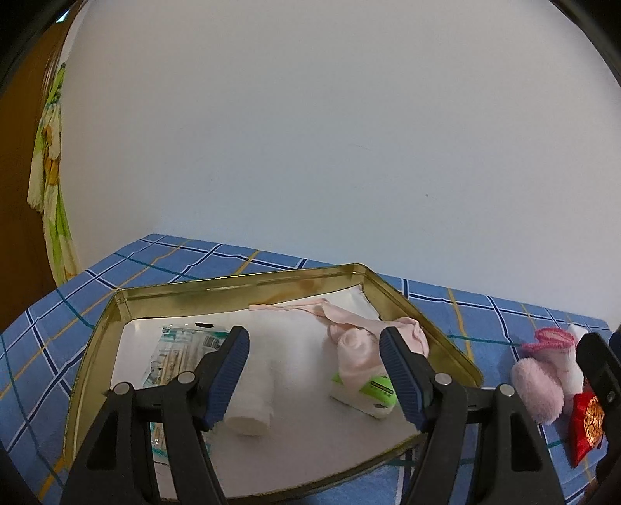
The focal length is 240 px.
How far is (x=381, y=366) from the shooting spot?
15.2cm

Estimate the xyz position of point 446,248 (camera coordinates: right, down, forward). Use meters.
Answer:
(0.200, -0.028, 0.316)

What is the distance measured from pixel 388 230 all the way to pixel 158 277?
0.349 m

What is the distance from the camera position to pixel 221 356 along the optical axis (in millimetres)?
85

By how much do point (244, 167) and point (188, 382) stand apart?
1.154ft

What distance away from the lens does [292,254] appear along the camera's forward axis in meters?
0.390

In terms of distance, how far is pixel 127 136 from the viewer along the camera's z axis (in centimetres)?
37.1

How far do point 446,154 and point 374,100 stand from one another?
0.400 ft

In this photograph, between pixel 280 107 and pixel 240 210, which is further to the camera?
pixel 240 210

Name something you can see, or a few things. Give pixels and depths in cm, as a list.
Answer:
- shallow gold metal tin [240,282]: 23.6 cm
- pale pink stocking [356,344]: 17.1 cm
- white rolled cloth [252,396]: 13.9 cm
- blue checked tablecloth [163,256]: 36.3 cm
- green-and-white packet [372,394]: 14.4 cm

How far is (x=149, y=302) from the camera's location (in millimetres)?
206

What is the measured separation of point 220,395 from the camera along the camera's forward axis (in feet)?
0.238

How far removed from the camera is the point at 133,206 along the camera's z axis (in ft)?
1.481

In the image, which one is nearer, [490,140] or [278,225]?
[490,140]

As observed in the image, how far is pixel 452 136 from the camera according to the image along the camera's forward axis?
0.247m

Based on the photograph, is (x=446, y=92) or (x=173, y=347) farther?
(x=446, y=92)

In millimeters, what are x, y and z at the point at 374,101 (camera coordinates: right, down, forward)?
(84, -223, 259)

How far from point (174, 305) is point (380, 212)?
0.290 meters
